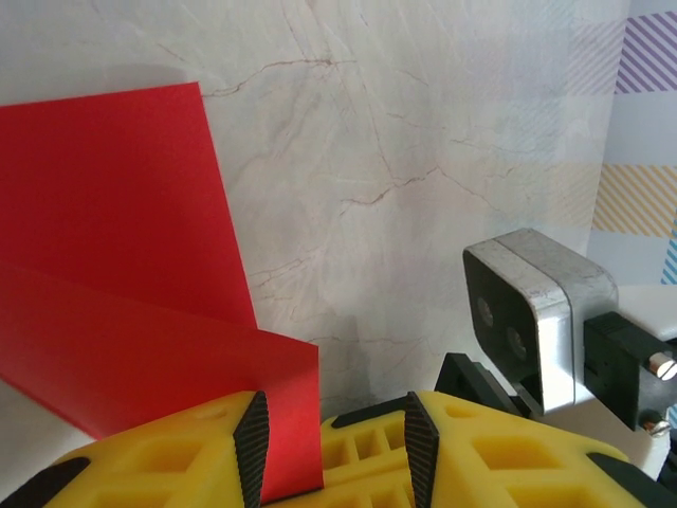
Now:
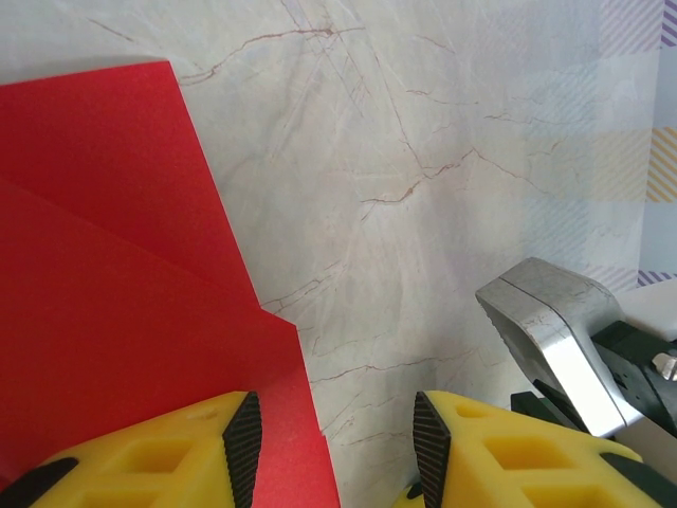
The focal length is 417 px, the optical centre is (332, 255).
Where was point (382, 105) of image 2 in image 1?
[365, 123]
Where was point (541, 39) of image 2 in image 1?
[504, 78]
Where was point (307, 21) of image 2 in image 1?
[312, 53]
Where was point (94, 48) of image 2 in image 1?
[158, 64]
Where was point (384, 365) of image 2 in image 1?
[346, 338]
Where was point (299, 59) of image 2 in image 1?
[304, 83]
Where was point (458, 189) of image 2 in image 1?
[421, 199]
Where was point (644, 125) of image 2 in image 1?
[595, 160]
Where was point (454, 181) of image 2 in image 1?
[418, 191]
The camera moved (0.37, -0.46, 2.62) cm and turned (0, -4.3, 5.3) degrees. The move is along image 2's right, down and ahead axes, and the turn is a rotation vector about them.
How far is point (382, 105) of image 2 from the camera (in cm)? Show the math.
Same point in image 1: (365, 123)
Lens distortion: small
Corrected for the turn = (365, 123) rotated by (0, 4.3, -5.3) degrees = (384, 118)
Shift in y = 118 - 105 = 13 px
Pixels from centre = 118 - 255 = -137 px
Depth = (focal length × move down - pixels from centre × move ahead) / shift = (417 × (-0.46) - (-137) × 2.62) / 13 = (-191.82 - (-358.94)) / 13 = 167.12 / 13 = 12.9 cm
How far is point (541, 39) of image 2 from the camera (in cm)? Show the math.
Same point in image 1: (504, 78)
Lens distortion: small
Corrected for the turn = (504, 78) rotated by (0, 4.3, -5.3) degrees = (524, 55)
Shift in x = 524 - 541 = -17 px
Pixels from centre = 524 - 332 = 192 px
Depth = (focal length × move right - pixels from centre × move ahead) / shift = (417 × 0.37 - 192 × 2.62) / (-17) = (154.29 - 503.04) / (-17) = -348.75 / (-17) = 20.5 cm
